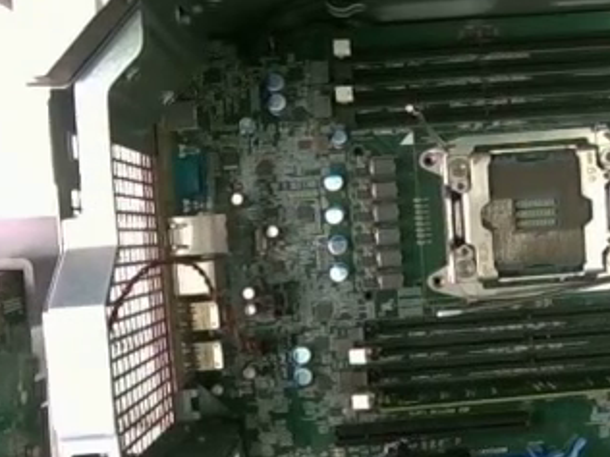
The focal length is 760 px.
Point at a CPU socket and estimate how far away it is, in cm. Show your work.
Location: (535, 216)
Edges: (529, 133), (539, 291)
Apparent span = sqrt((539 - 529)^2 + (291 - 133)^2) = 158 px
Real span: about 7.3 cm
Depth = focal length * real span / apparent span = 760 * 7.3 / 158 = 35.1 cm
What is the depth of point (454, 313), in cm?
35.1
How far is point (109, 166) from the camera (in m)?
0.22
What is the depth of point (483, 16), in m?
0.34
